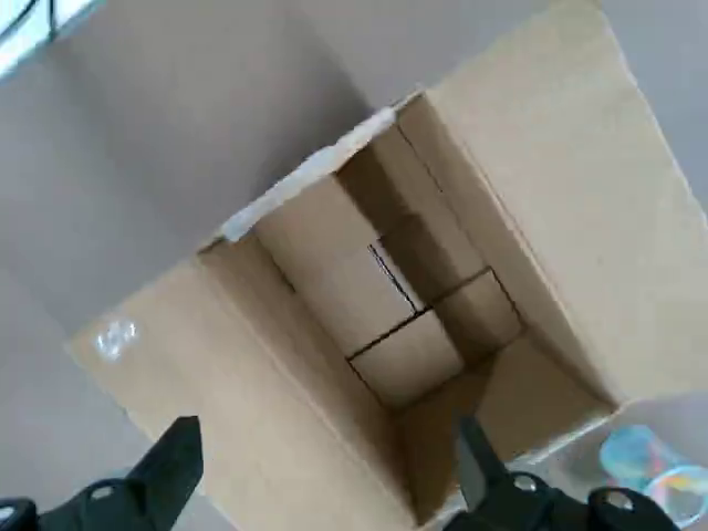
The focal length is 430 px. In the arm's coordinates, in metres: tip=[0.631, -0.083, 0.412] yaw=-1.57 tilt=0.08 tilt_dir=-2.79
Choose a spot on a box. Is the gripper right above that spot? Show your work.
Box: pixel (539, 146)
Where the gripper would land: (340, 250)
Offset right in the image ≈ 0.151 m
Offset up in the image ≈ 0.110 m
Image right, in the arm's axes = (cos(yaw), sin(yaw)) = (cos(-1.57), sin(-1.57)) = (0.001, -1.000)
Image up, in the arm's axes = (-sin(yaw), cos(yaw)) = (1.000, 0.001)
Move = offset right · image right + offset up · image up = 0.151 · (0.001, -1.000) + 0.110 · (1.000, 0.001) = (0.110, -0.151) m
New position = tip + move = (0.631, -0.083) + (0.110, -0.151) = (0.741, -0.234) m
Length of the move = √(0.110² + (-0.151)²) = 0.187 m
Lined up (within 0.02 m)? 0.187 ≥ 0.02, so no
